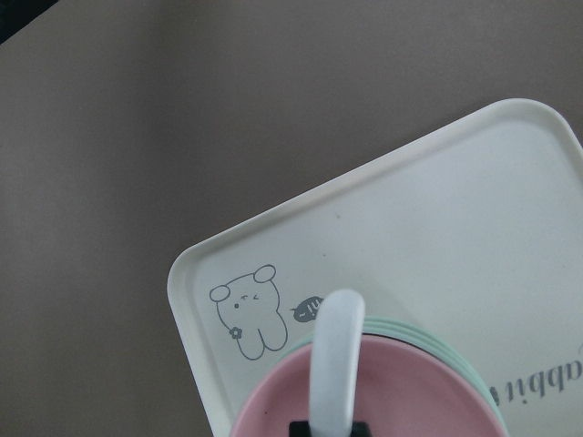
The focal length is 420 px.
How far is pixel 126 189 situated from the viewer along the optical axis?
0.368 meters

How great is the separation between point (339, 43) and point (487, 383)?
261mm

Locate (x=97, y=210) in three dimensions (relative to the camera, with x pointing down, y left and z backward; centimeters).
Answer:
(-0.6, 17.5, -37.6)

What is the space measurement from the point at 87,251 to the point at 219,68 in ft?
0.651

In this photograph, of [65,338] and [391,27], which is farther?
[65,338]

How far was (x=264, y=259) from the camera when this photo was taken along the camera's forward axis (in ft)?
1.057

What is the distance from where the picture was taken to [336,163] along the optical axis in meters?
0.313

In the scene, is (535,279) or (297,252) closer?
(535,279)

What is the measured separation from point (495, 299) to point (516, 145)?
0.334 ft

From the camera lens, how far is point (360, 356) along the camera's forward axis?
224 mm

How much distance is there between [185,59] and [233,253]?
173 millimetres

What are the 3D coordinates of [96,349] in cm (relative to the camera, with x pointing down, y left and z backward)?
(11.4, 17.0, -36.3)

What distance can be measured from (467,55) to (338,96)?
0.305ft

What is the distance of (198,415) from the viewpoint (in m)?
0.328

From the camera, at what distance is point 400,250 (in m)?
0.292

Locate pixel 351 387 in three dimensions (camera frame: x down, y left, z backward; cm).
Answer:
(6.4, -2.2, -15.7)

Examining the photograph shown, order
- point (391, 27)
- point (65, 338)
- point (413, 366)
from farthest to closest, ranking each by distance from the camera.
point (65, 338)
point (391, 27)
point (413, 366)

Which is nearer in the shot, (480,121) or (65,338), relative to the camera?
(480,121)

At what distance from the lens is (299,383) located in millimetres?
230

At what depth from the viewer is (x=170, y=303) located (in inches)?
13.09

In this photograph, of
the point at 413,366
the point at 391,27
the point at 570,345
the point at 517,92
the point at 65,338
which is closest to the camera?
the point at 413,366

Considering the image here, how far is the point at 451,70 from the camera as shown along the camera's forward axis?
29.3 centimetres

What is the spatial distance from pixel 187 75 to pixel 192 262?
16.0 centimetres
